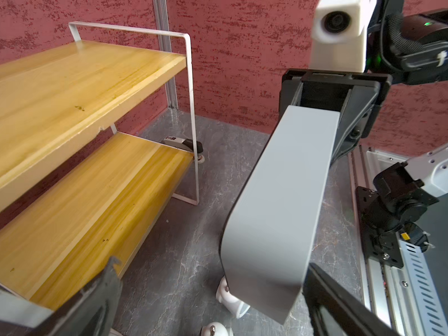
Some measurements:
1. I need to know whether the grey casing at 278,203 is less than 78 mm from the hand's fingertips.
yes
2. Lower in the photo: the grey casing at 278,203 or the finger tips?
the finger tips
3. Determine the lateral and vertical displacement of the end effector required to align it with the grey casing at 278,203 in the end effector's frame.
right: 36 mm, then up: 26 mm
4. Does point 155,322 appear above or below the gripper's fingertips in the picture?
below
